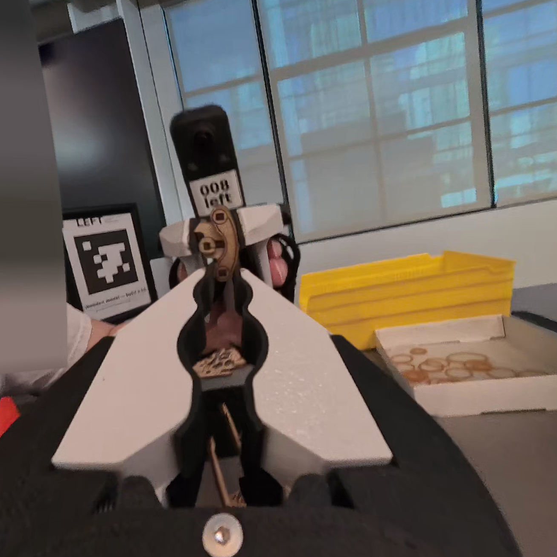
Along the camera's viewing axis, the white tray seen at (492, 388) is 35.4 centimeters out.
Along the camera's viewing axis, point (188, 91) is 285.0 centimeters out.
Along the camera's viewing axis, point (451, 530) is 5.7 centimeters out.
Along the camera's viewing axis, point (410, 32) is 283.8 centimeters out.
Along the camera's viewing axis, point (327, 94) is 288.6 centimeters out.
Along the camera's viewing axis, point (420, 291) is 52.7 centimeters out.
